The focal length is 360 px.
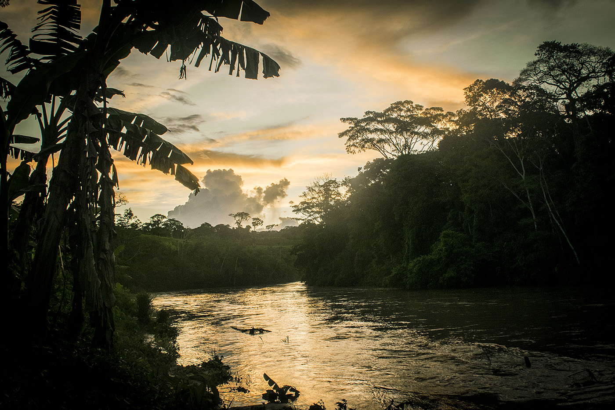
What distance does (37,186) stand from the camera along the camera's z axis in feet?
16.3

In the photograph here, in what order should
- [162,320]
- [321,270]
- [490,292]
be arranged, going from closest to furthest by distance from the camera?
1. [162,320]
2. [490,292]
3. [321,270]

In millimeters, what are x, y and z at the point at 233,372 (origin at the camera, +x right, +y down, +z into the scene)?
(-1632, 3721, 7891)

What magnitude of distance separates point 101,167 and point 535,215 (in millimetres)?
28393

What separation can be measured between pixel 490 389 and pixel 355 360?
3.20m

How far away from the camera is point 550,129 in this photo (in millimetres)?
26016

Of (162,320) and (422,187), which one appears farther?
(422,187)

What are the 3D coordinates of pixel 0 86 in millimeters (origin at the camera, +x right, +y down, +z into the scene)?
(-5950, -2297, 6891)

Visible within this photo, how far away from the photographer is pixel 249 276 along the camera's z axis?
232ft

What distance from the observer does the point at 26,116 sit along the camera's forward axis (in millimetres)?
5133

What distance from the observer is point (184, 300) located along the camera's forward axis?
112 ft

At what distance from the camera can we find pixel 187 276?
65000mm

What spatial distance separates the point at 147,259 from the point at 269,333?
5597 cm

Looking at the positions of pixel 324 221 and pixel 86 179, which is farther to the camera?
pixel 324 221

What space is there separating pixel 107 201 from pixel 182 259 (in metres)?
64.8

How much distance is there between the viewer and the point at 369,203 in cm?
4038

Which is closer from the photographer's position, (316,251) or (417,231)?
(417,231)

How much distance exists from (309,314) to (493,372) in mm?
12054

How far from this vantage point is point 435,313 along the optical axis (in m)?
14.8

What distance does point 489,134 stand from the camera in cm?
2750

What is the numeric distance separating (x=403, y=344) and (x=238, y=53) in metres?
8.25

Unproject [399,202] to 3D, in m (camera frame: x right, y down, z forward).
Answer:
(9.16, -0.22, 35.59)

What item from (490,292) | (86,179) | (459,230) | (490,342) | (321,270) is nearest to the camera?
(86,179)
